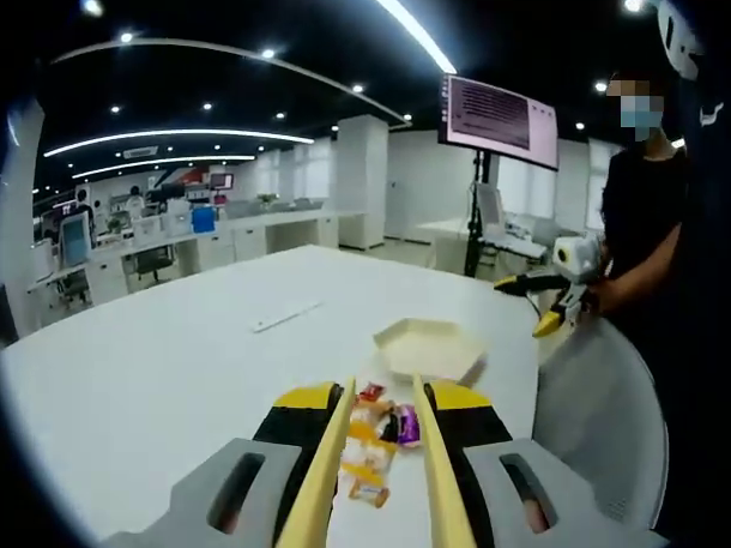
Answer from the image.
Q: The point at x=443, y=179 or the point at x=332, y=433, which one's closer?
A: The point at x=332, y=433.
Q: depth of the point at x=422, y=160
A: 15.2 ft.
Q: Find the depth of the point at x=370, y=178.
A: 14.2 ft.
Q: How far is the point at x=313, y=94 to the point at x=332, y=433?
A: 15.2 ft.
